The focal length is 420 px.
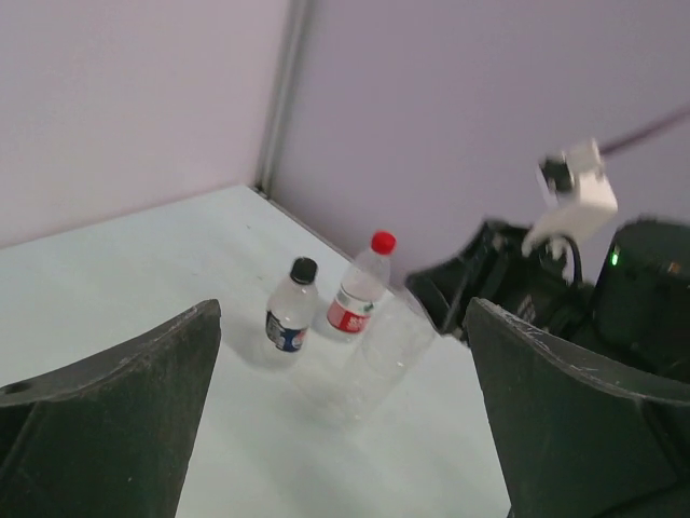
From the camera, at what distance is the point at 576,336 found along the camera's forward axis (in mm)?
257

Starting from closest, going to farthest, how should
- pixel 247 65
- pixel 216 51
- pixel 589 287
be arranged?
pixel 589 287
pixel 216 51
pixel 247 65

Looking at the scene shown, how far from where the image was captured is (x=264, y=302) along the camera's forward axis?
639 millimetres

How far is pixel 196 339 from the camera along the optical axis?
0.414 feet

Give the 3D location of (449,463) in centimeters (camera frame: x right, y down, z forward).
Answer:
(12.3, 25.8, 51.1)

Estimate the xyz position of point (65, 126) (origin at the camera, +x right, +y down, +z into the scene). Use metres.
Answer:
(-0.386, -0.173, 0.562)

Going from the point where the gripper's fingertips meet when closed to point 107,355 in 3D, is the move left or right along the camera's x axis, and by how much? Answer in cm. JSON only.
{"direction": "left", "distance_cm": 5.4}

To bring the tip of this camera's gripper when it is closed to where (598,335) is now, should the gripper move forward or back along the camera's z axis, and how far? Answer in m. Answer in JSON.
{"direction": "forward", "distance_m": 0.089}

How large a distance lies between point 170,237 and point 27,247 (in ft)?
0.631

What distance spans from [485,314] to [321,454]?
409mm

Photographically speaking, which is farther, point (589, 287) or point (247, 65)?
point (247, 65)

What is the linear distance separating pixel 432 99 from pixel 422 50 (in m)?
0.076

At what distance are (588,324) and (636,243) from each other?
65mm

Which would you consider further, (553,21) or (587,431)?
(553,21)

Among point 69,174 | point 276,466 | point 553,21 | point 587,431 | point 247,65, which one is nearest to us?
point 587,431

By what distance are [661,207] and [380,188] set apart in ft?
1.412

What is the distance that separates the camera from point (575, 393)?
79mm

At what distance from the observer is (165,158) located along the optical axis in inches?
28.24

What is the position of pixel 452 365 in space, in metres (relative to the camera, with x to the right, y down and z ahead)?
(0.160, 0.171, 0.649)

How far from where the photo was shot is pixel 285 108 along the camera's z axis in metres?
0.837

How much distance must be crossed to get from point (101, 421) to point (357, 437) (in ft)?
1.544

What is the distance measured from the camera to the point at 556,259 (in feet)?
0.971

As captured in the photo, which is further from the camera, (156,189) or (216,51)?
(156,189)

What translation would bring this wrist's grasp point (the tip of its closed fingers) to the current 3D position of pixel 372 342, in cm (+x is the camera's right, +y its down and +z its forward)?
(2.7, 7.7, 30.6)

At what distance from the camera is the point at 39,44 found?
49.0 centimetres

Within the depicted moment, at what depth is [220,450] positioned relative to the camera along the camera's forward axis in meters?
0.445

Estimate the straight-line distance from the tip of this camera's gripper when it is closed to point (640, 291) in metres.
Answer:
0.156
